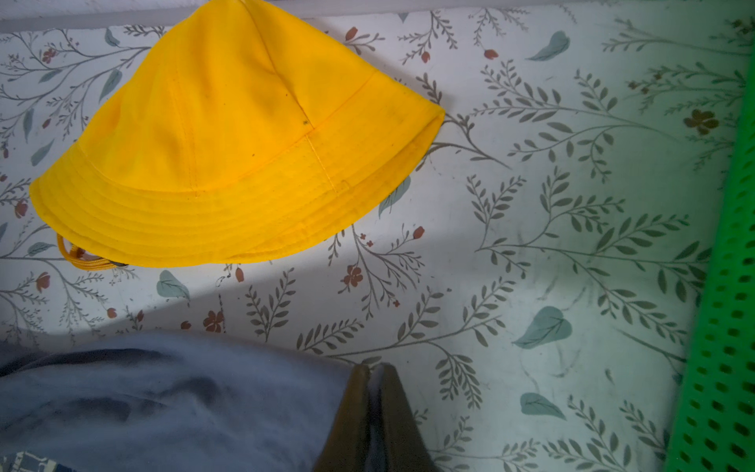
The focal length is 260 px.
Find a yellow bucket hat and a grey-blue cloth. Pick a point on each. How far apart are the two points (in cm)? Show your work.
Yellow bucket hat: at (255, 138), depth ≈ 17.8 cm
Grey-blue cloth: at (155, 400), depth ≈ 18.0 cm
Difference in the image plane ≈ 18.0 cm
Depth difference = 18.0 - 17.8 = 0.2 cm
Distance = sqrt(difference in the image plane^2 + depth difference^2) = sqrt(18.0^2 + 0.2^2) = 18.0 cm
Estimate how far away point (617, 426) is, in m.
0.14
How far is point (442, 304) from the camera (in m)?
0.17
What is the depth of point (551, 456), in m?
0.14
